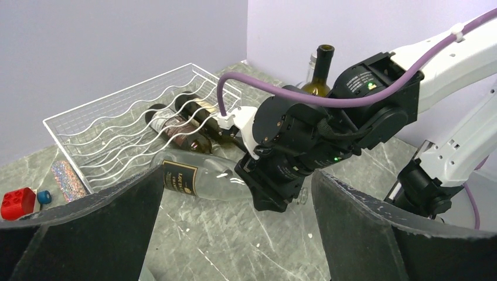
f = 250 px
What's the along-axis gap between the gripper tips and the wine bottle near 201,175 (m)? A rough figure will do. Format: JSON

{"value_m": 0.15}

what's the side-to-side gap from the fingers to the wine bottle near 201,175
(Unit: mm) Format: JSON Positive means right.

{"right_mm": -75}

